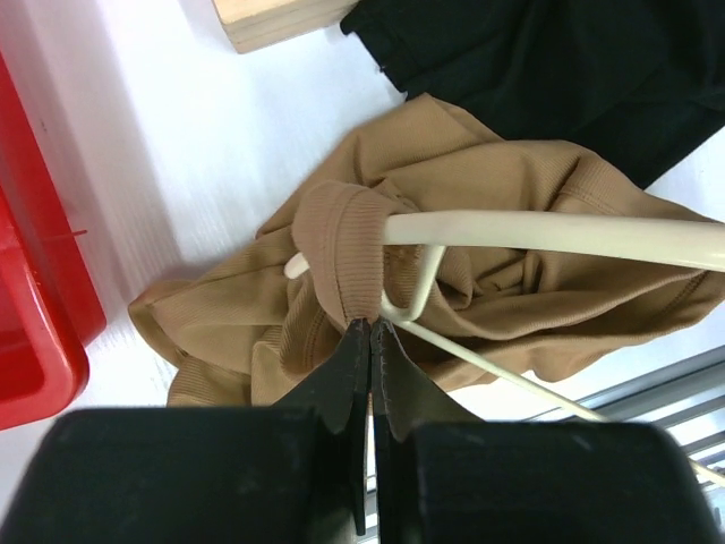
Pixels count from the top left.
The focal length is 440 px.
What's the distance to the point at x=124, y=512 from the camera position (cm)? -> About 3.0 cm.
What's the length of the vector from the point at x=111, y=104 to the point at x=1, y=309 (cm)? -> About 13.4 cm.
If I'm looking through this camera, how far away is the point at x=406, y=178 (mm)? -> About 251 mm.
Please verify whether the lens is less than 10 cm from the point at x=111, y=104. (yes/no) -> No.
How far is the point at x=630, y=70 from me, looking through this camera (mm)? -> About 246 mm.
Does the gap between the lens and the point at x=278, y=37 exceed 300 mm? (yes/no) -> No.
